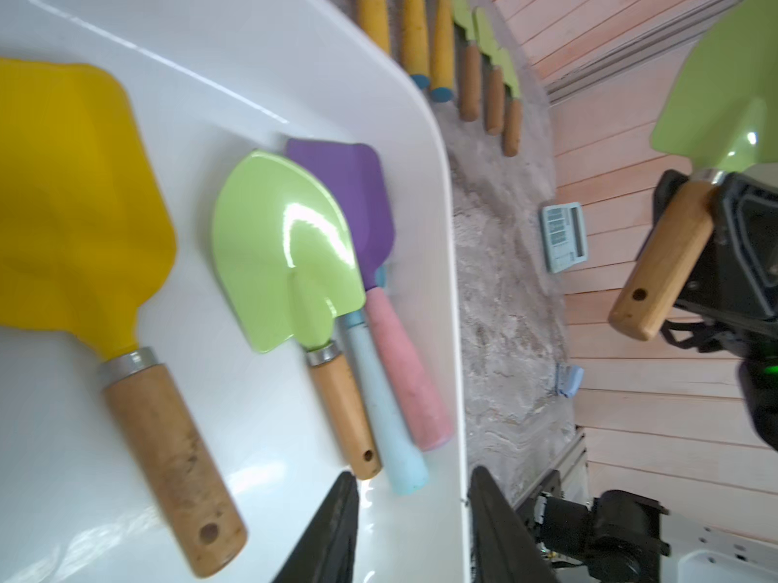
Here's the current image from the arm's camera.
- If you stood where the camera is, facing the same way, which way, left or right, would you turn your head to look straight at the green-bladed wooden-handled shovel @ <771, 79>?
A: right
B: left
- A: right
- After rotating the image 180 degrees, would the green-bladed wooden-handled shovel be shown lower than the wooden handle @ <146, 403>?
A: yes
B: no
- A: yes
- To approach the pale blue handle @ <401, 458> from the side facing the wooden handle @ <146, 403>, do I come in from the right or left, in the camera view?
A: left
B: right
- A: left
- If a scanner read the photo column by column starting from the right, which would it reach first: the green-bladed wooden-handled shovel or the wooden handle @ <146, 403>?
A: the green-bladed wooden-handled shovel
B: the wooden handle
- A: the green-bladed wooden-handled shovel
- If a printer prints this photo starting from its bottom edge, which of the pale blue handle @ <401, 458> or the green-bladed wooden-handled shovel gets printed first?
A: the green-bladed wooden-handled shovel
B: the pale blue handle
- B: the pale blue handle
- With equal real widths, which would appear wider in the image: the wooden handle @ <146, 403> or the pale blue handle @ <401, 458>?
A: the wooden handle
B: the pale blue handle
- A: the wooden handle
